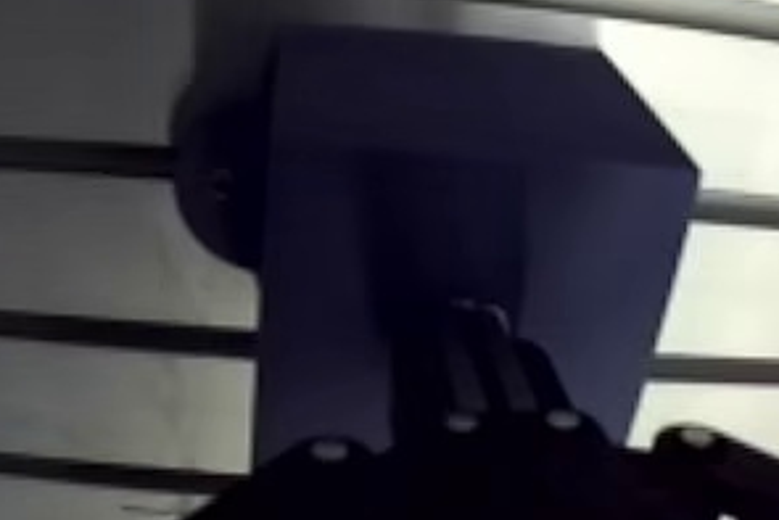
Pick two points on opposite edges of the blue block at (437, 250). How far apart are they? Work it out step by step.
True size ≈ 7.4 cm
Endpoints: (261, 240), (675, 265)
Size in pixels = sqrt((675 - 261)^2 + (265 - 240)^2) = 415 px
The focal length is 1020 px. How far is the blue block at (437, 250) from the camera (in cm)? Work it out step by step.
Depth = focal length * true size / size in pixels = 1020 * 7.4 / 415 = 18.2 cm
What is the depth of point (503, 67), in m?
0.205
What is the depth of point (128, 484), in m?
0.293
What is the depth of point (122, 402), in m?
0.276
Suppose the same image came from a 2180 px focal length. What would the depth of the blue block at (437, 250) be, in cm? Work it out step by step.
Depth = focal length * true size / size in pixels = 2180 * 7.4 / 415 = 38.9 cm
